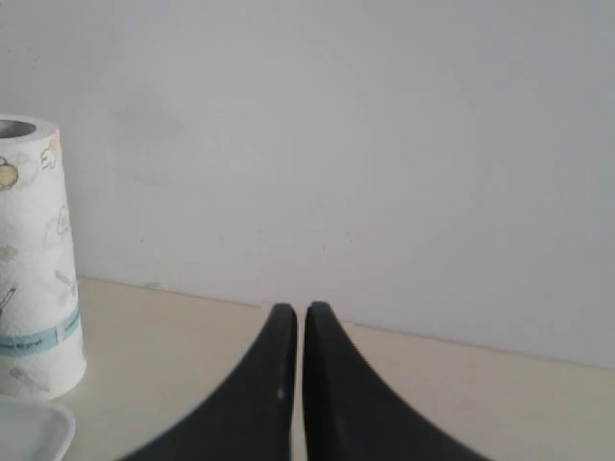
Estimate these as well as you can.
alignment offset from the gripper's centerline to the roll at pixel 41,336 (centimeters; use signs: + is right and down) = (-22.9, 17.9)
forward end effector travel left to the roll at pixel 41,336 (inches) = 10.1
